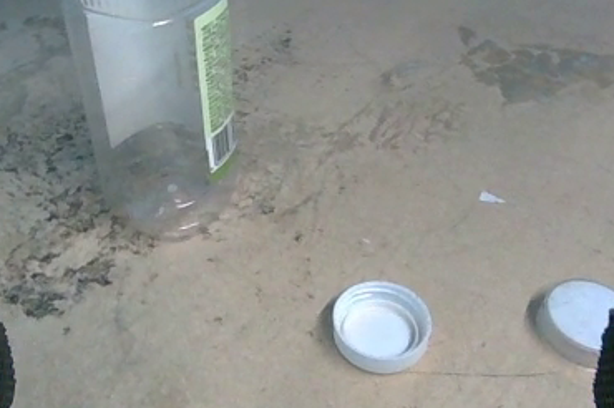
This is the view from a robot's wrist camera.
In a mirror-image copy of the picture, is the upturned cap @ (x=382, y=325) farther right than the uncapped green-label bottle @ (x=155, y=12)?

no

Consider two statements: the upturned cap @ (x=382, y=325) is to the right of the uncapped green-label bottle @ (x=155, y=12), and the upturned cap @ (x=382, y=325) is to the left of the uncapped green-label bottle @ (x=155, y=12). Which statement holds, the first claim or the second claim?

the first claim

